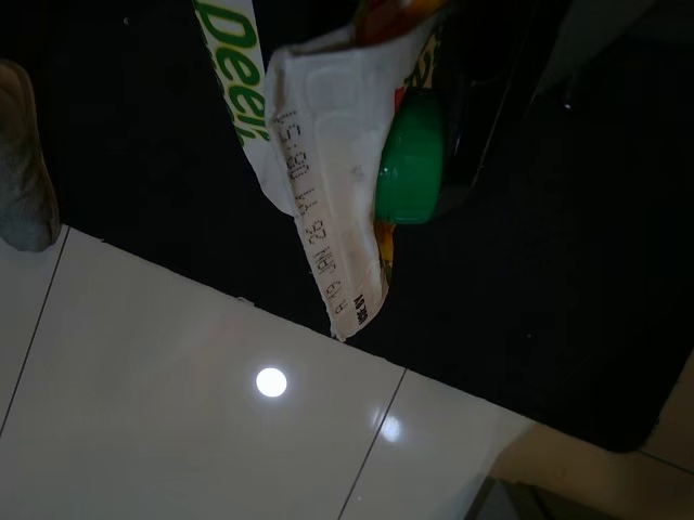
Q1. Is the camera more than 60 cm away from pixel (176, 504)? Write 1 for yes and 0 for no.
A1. 1

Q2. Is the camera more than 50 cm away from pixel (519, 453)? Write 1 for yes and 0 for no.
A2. 1

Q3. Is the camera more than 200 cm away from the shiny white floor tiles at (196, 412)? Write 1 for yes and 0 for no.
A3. 0

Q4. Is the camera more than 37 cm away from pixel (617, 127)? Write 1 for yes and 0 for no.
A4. 1

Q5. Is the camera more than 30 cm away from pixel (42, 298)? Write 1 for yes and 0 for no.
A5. 1

